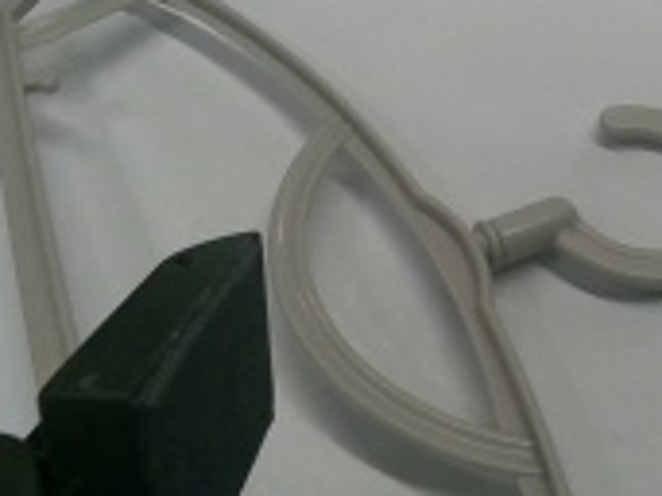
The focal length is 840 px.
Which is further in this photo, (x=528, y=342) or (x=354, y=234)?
(x=354, y=234)

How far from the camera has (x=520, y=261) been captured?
22.5cm

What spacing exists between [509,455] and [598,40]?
0.485 feet

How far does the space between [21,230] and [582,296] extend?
0.540 feet

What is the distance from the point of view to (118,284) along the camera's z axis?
24.8 centimetres

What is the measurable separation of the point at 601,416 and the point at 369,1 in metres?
0.17

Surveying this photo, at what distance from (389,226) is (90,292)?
0.279 feet

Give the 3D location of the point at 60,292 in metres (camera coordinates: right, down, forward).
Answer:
(-0.074, 0.012, 0.249)

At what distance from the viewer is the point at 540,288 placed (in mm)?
220

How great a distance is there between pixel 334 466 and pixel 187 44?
16.6 centimetres

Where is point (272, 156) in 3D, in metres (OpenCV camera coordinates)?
(-0.017, -0.028, 0.266)

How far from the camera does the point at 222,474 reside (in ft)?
0.28

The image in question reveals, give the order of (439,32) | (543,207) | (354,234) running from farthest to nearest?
(439,32) > (354,234) > (543,207)

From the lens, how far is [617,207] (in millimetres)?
230

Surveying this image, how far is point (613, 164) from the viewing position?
0.785ft

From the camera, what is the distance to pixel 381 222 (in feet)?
0.80

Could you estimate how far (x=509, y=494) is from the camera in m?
0.19

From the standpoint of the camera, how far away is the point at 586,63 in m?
0.27

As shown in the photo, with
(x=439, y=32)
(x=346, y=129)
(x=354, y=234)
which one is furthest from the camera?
(x=439, y=32)

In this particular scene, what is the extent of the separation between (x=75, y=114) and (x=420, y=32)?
117 millimetres

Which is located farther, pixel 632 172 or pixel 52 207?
pixel 52 207

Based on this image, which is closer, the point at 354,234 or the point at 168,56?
the point at 354,234

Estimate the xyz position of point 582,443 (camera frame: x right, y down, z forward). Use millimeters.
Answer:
(60, 47, 194)
